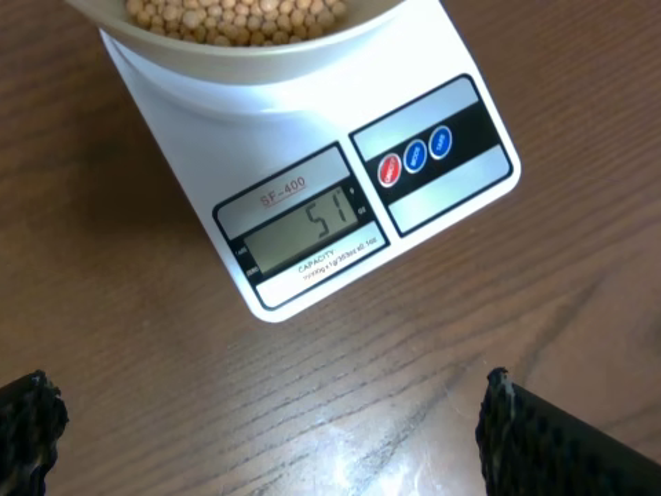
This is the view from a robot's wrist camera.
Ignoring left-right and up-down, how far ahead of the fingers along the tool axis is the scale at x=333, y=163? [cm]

13.9

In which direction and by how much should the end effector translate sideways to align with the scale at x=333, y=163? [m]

0.029 right

